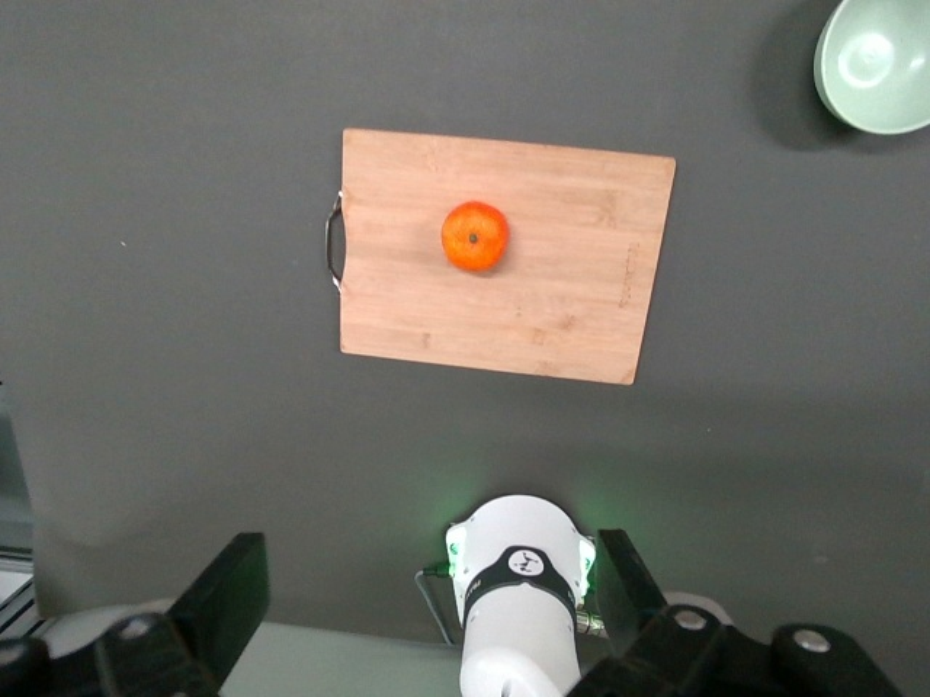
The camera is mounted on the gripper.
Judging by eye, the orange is 0.527 m from the camera.
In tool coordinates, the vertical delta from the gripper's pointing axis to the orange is 0.144 m up.
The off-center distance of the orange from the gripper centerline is 0.016 m to the right.
